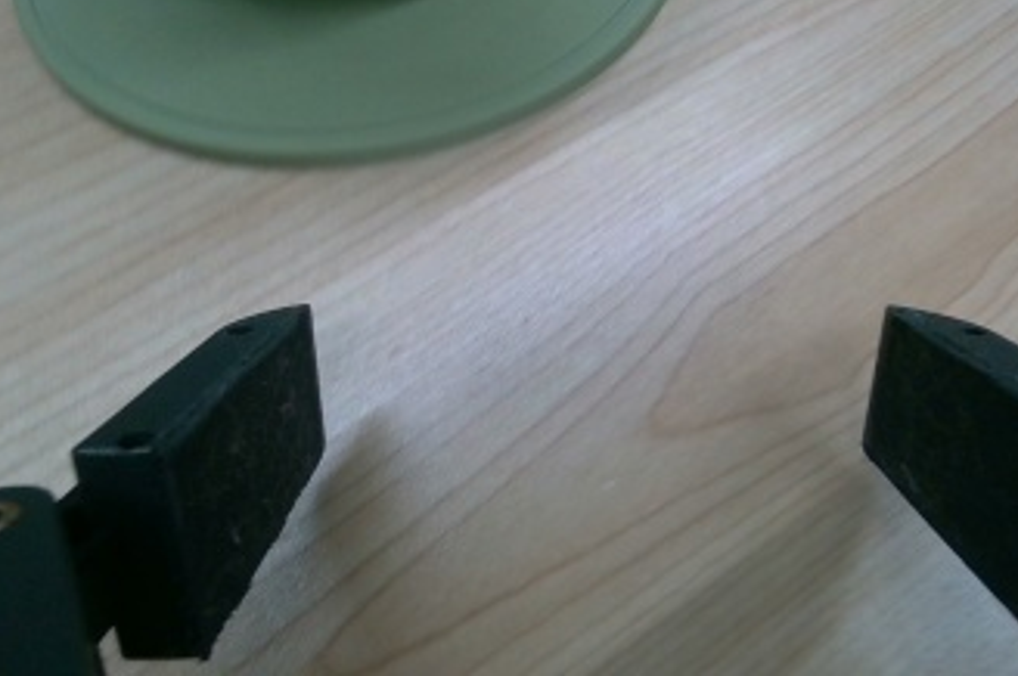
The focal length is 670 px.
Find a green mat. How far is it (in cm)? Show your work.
Location: (339, 38)
Edge pixels: (35, 48), (625, 48)
Apparent size = 625 - 35 = 590 px
Physical size ≈ 12.5 cm
Distance = focal length * physical size / apparent size = 670 * 12.5 / 590 = 14.2 cm
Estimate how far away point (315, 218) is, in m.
0.125
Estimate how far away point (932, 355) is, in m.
0.077
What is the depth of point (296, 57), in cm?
13.8
